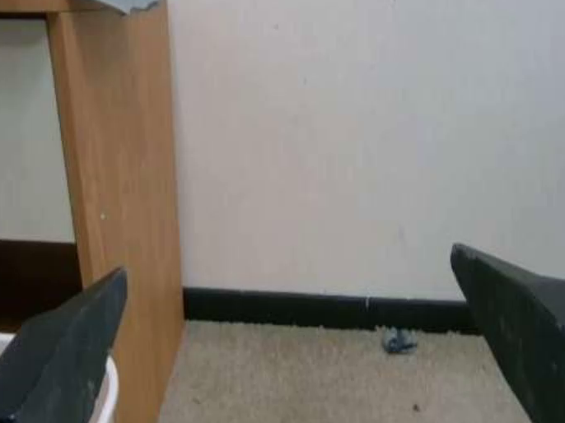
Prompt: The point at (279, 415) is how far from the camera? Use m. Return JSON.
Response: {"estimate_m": 0.628}

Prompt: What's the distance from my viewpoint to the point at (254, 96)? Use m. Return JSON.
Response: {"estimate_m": 0.673}

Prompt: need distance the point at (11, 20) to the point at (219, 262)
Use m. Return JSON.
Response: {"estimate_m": 0.505}

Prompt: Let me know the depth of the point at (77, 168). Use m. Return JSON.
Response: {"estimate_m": 0.349}

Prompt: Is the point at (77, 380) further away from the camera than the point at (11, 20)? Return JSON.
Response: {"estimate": false}

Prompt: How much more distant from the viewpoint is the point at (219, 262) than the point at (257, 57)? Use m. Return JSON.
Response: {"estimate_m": 0.112}

